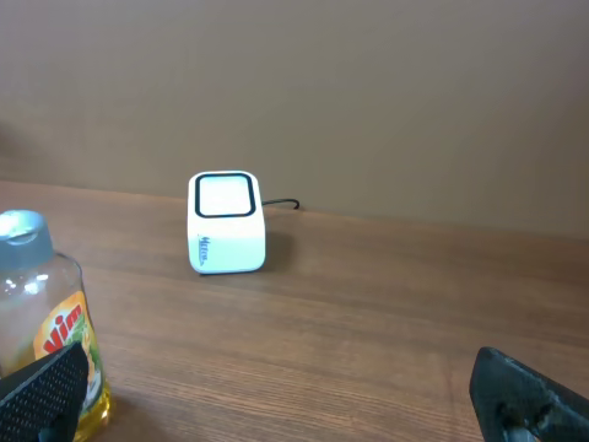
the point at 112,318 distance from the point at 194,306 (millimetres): 82
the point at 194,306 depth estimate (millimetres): 418
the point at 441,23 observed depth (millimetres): 507
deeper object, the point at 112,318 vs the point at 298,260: point at 298,260
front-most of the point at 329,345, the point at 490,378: point at 490,378
